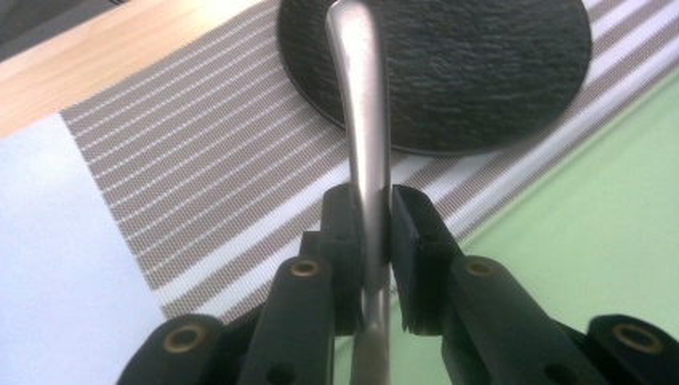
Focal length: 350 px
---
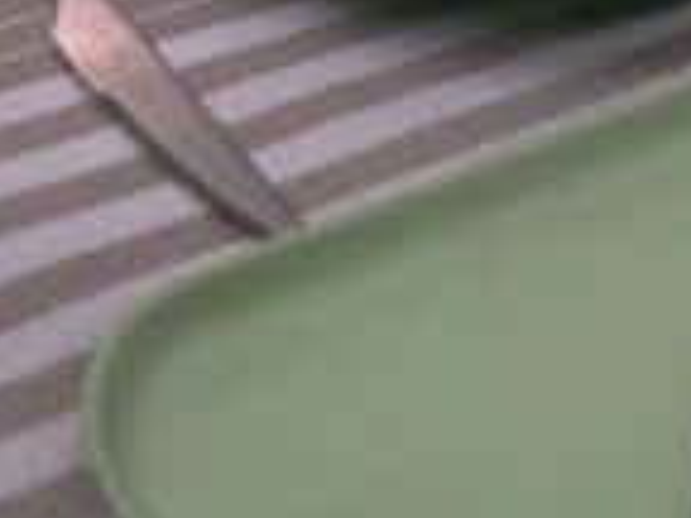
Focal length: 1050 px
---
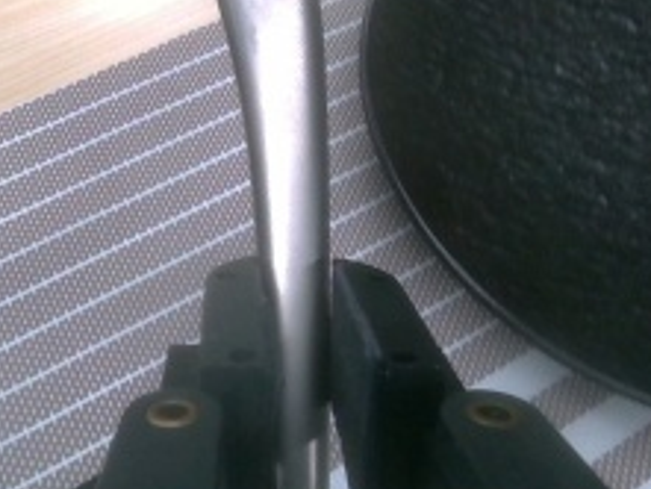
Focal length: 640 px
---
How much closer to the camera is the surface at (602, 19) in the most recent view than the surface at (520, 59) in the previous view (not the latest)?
4.4 centimetres.
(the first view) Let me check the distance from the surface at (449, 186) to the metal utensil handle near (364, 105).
Approximately 13.3 centimetres.
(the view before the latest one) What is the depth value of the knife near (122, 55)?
Approximately 25.6 centimetres.
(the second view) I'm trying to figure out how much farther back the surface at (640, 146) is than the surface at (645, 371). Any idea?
Approximately 4.2 centimetres.
